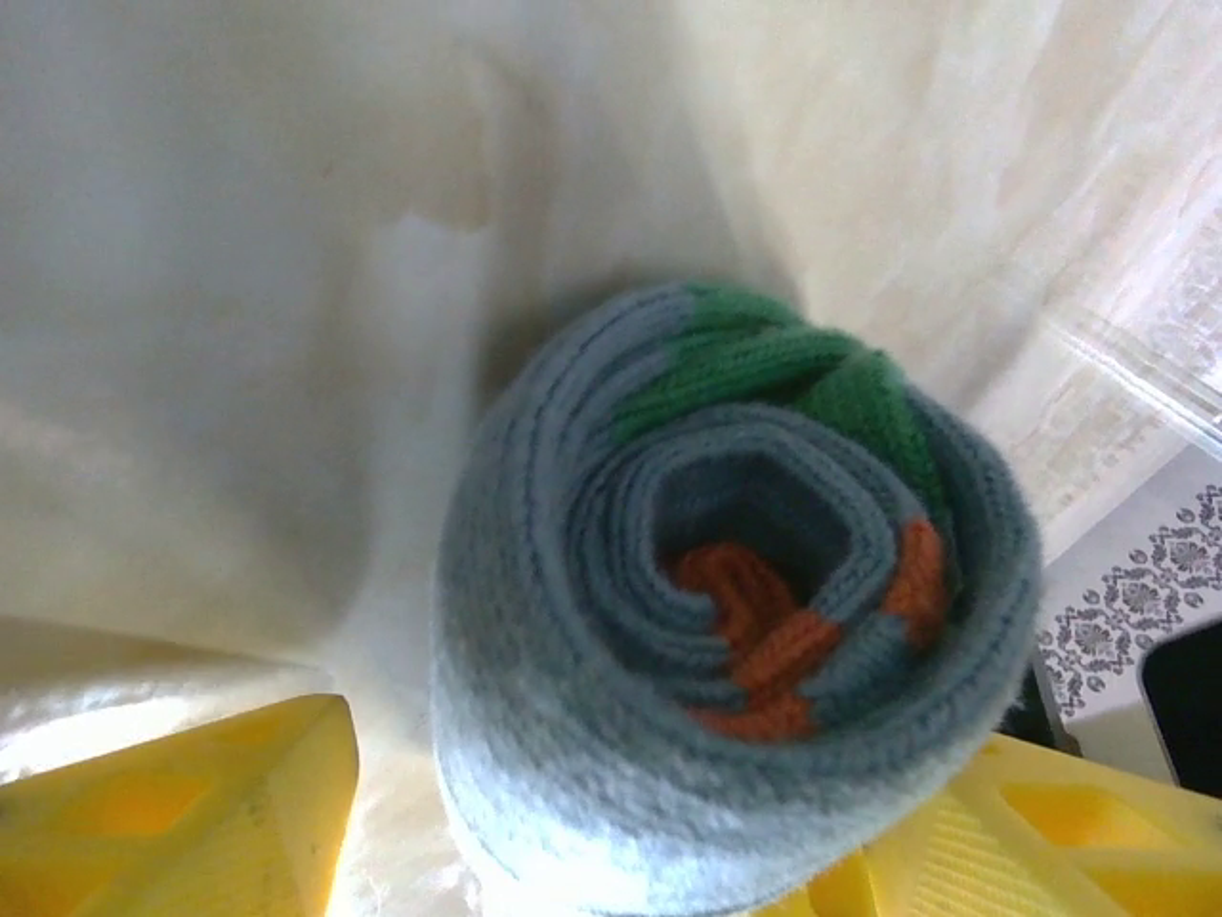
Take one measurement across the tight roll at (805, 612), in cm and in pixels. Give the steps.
Actual size ≈ 5.2 cm
Edges: (438, 582), (1032, 631)
Size in pixels = √((1032 - 438)² + (631 - 582)²) = 596 px
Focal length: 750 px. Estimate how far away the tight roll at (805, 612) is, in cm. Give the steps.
Distance = focal length · actual size / size in pixels = 750 · 5.2 / 596 = 6.5 cm
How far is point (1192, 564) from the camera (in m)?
0.70
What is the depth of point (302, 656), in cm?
8.6
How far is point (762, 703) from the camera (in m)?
0.06
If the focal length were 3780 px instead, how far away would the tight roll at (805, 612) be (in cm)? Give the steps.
Distance = focal length · actual size / size in pixels = 3780 · 5.2 / 596 = 33.0 cm
